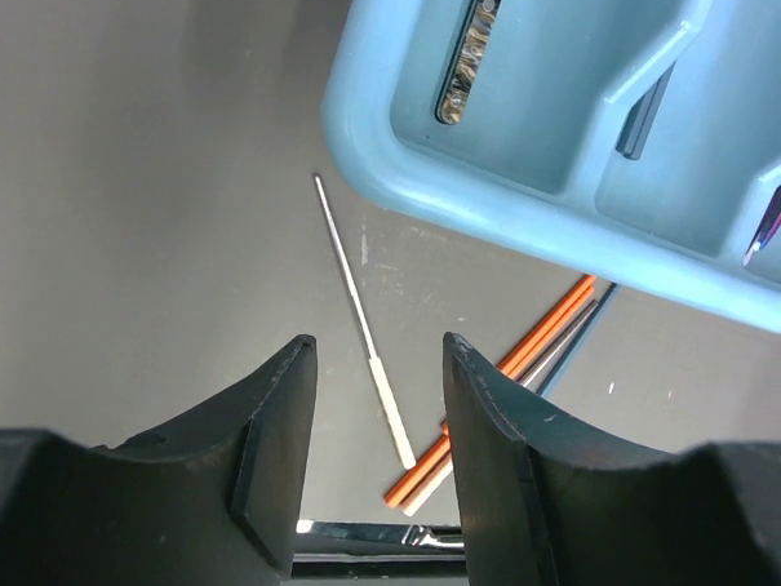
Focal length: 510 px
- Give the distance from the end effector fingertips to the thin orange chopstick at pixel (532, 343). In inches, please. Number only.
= 7.7
